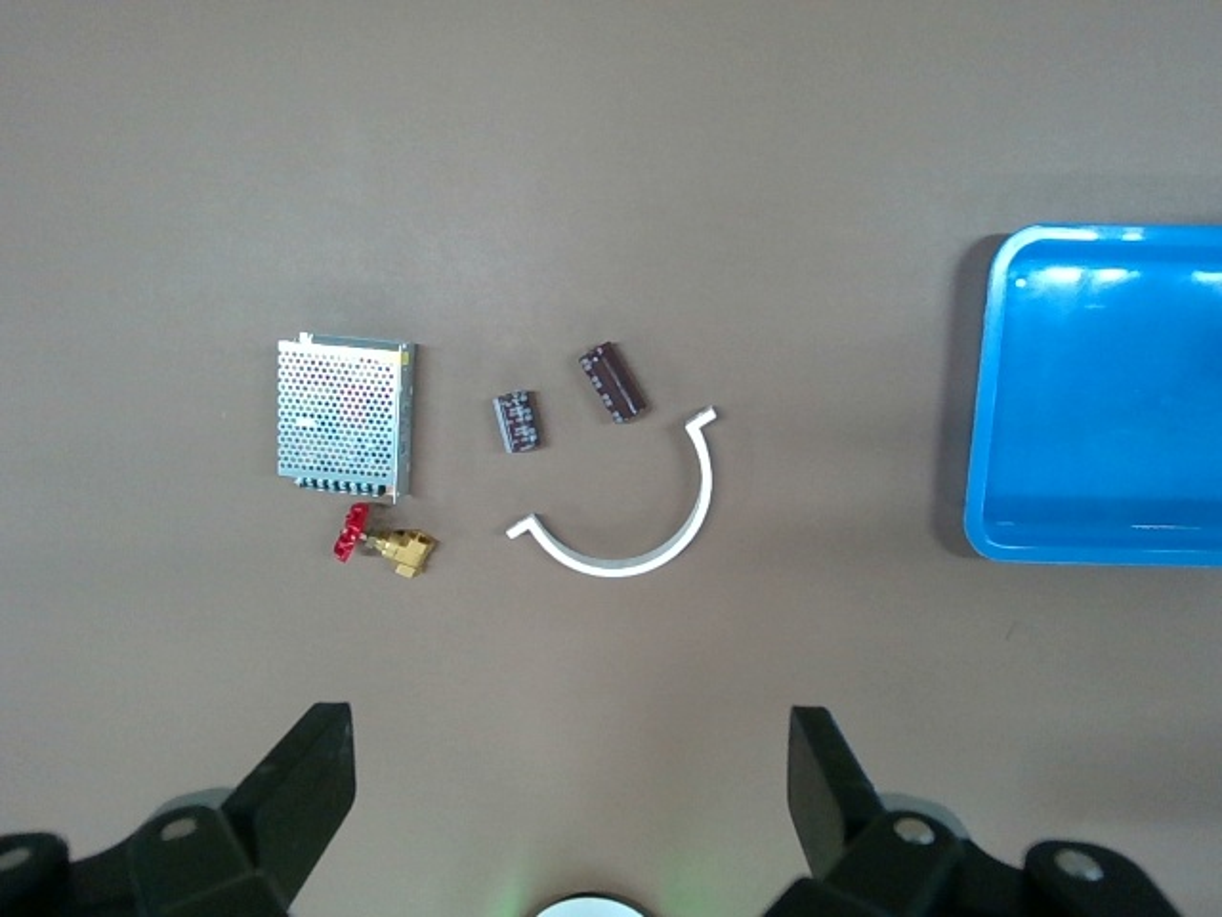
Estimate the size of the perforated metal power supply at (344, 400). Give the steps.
Actual size ≈ 12.3 cm
Edge pixels: (340, 491), (347, 339)
Apparent size = sqrt((347 - 340)^2 + (491 - 339)^2) = 152 px
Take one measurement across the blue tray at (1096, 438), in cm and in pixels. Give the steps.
Actual size ≈ 26.3 cm
Edge pixels: (1093, 226), (1093, 562)
Apparent size = 562 - 226 = 336 px
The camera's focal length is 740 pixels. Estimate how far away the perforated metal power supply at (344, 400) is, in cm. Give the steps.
Depth = focal length * actual size / apparent size = 740 * 12.3 / 152 = 59.9 cm
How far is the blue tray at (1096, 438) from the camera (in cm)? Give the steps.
Depth = focal length * actual size / apparent size = 740 * 26.3 / 336 = 57.9 cm
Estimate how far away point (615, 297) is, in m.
0.601
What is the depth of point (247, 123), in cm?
58.5
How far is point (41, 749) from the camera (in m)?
0.695
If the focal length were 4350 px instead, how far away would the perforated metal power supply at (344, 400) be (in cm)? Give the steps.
Depth = focal length * actual size / apparent size = 4350 * 12.3 / 152 = 352.0 cm
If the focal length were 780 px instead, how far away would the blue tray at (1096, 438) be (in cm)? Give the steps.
Depth = focal length * actual size / apparent size = 780 * 26.3 / 336 = 61.1 cm
